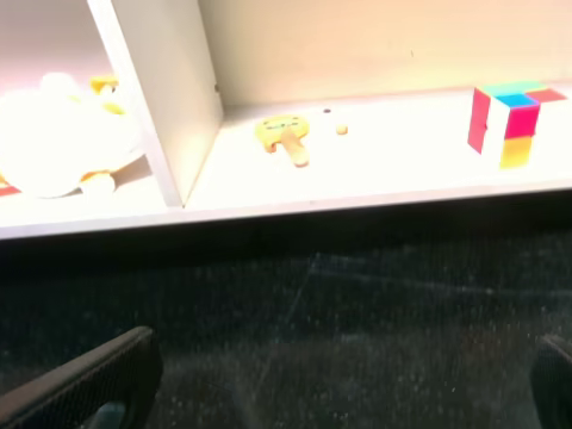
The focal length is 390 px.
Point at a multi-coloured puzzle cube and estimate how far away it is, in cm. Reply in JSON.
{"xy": [508, 103], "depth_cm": 27.2}
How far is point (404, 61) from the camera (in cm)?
41.2
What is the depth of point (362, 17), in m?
0.384
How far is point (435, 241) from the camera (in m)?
0.359
